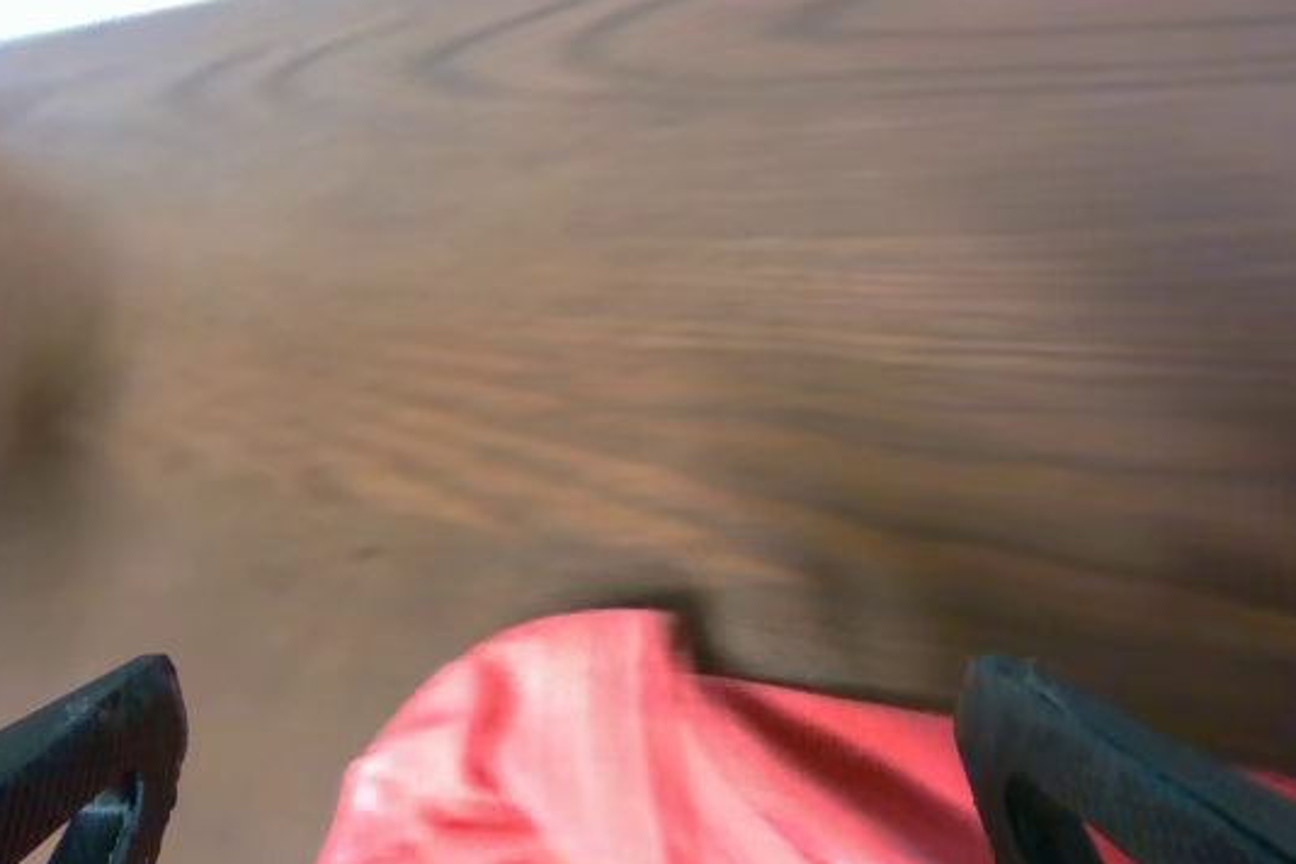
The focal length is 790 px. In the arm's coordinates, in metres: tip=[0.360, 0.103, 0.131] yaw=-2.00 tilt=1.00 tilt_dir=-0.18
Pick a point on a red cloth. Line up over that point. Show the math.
Red cloth: at (573, 756)
Where the gripper would land: (741, 804)
Error right in the image ~ -0.042 m
Error up in the image ~ 0.014 m
Image right, in the arm's axes = (cos(yaw), sin(yaw)) = (cos(-2.00), sin(-2.00)) = (-0.416, -0.909)
Image up, in the arm's axes = (-sin(yaw), cos(yaw)) = (0.909, -0.416)
Move = error right * image right + error up * image up = -0.042 * (-0.416, -0.909) + 0.014 * (0.909, -0.416) = (0.030, 0.032) m
New position = tip + move = (0.360, 0.103) + (0.030, 0.032) = (0.390, 0.135) m
Length of the move = sqrt(0.030**2 + 0.032**2) = 0.044 m
Lined up already (within 0.02 m)? 0.044 >= 0.02, so no
